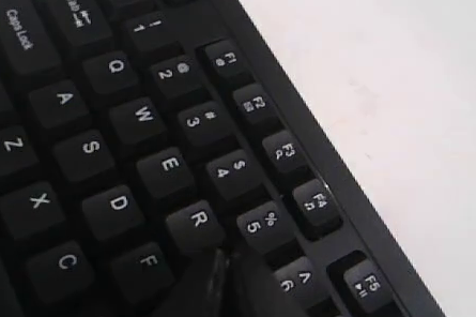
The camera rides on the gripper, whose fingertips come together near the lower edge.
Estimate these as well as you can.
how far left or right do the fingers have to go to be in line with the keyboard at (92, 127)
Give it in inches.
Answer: 1.6 inches left
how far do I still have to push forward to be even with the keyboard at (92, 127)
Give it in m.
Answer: 0.054 metres
